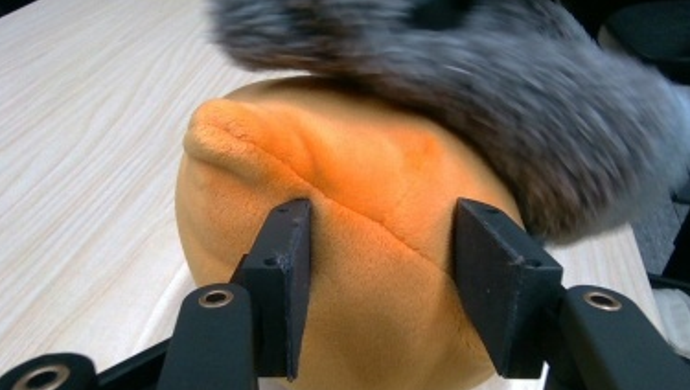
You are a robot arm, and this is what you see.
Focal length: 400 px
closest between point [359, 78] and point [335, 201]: Point [335, 201]
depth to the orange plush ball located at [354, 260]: 9 cm
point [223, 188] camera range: 10 cm
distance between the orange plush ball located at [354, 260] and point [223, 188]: 4 cm
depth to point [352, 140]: 11 cm
